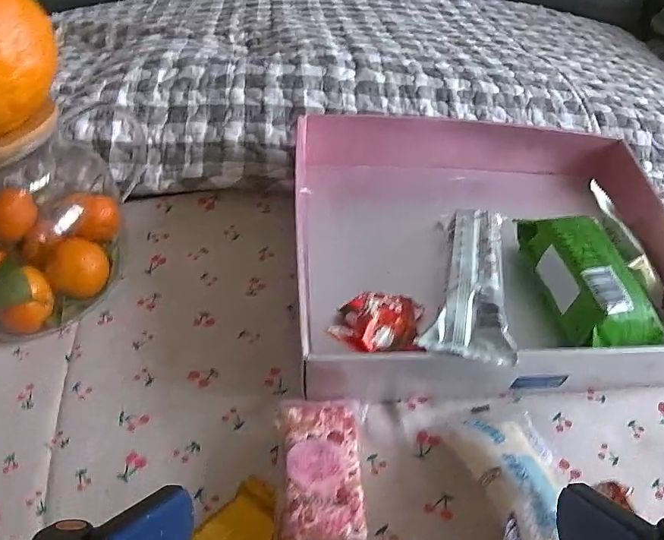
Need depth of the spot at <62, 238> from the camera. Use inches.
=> about 13.0in
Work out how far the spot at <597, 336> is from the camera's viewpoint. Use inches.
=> about 11.1in
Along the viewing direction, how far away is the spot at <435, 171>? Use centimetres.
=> about 41.5cm
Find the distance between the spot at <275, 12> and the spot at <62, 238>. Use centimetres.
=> about 42.7cm
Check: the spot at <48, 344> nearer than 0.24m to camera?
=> no
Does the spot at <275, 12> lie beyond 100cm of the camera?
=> no
